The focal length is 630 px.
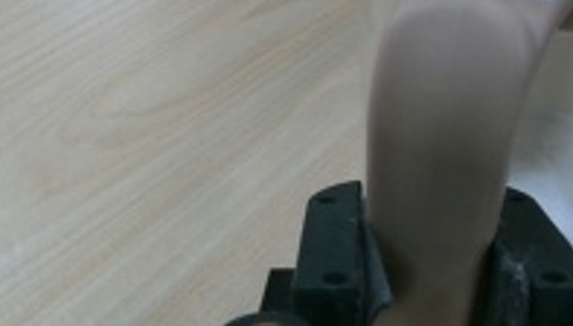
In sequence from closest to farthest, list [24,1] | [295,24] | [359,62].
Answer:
[359,62] → [295,24] → [24,1]

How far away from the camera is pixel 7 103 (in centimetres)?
21.3

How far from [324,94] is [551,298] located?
13.9 cm

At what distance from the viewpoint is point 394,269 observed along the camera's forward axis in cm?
7.7

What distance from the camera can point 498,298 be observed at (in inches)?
2.95

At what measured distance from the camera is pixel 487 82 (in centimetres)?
6.7

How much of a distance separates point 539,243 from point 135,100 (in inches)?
6.15

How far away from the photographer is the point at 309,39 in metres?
0.224

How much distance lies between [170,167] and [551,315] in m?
0.132

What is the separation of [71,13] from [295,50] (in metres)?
0.091

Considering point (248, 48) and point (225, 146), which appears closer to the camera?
point (225, 146)

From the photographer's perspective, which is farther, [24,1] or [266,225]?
[24,1]

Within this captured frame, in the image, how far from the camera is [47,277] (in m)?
0.160

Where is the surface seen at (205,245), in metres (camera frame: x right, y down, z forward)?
(-0.020, 0.021, 0.161)

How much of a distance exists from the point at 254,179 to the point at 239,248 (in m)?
0.024

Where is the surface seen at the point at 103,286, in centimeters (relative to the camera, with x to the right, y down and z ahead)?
(-4.3, 3.0, 15.6)

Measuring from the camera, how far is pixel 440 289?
0.248 ft

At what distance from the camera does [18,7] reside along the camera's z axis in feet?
0.847

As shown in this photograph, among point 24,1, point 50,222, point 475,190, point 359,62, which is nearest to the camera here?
point 475,190

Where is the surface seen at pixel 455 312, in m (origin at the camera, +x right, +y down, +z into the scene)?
(0.022, 0.019, 0.079)

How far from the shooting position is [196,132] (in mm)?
193

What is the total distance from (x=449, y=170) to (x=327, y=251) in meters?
0.021

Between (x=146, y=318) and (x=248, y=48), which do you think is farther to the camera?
(x=248, y=48)
